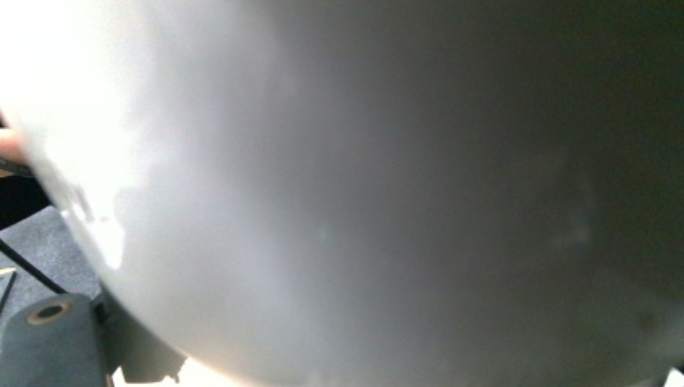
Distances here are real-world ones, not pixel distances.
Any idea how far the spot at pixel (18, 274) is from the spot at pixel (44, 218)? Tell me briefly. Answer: The distance is about 0.41 m.
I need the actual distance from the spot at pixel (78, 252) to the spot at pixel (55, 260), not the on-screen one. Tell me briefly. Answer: I'd say 0.08 m.
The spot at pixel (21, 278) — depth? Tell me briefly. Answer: It's 1.33 m away.
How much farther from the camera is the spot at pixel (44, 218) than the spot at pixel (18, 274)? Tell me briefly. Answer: Around 0.32 m, I think.
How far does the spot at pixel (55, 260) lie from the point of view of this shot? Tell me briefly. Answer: Somewhere near 1.40 m.
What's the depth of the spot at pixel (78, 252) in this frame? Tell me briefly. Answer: About 1.43 m.
